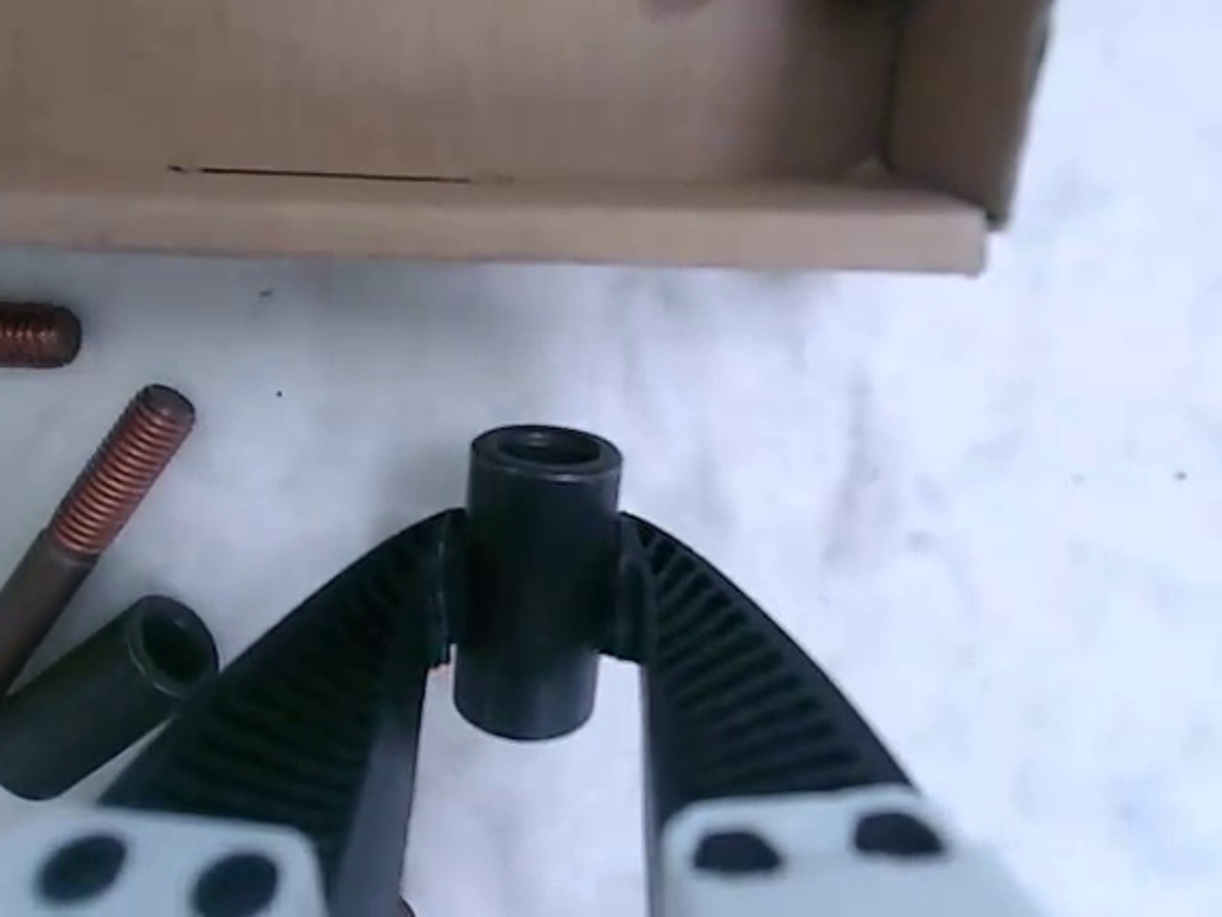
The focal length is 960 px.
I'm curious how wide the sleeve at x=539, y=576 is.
Approximately 0.018 meters
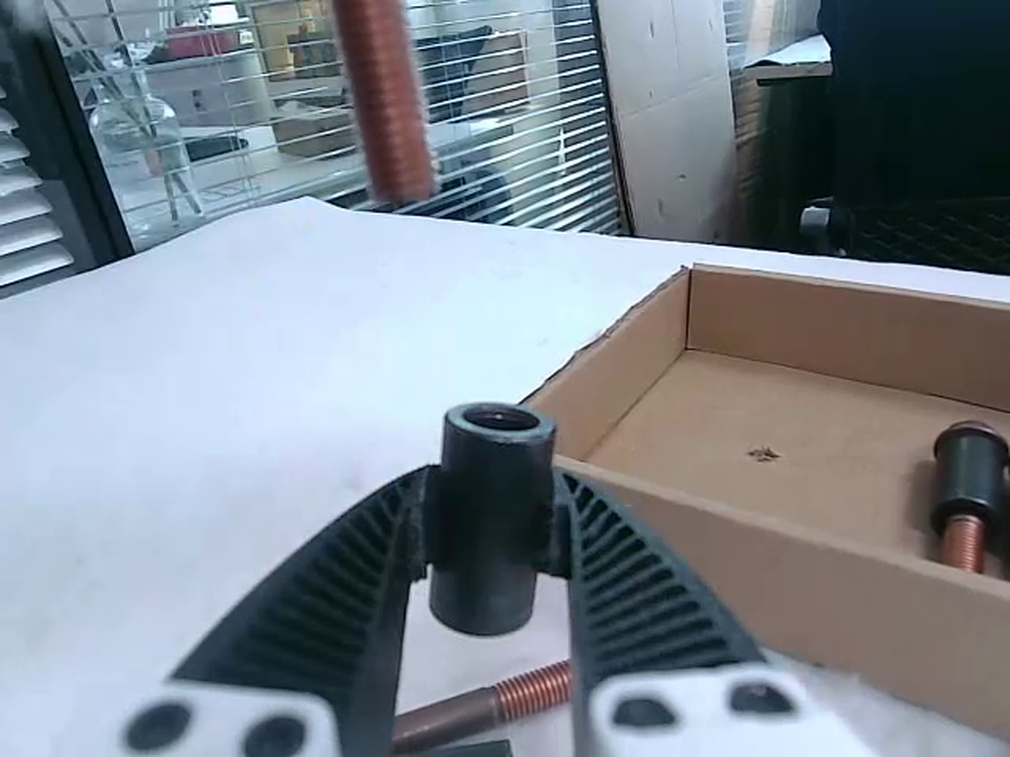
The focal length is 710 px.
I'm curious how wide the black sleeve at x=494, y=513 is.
Approximately 0.024 meters
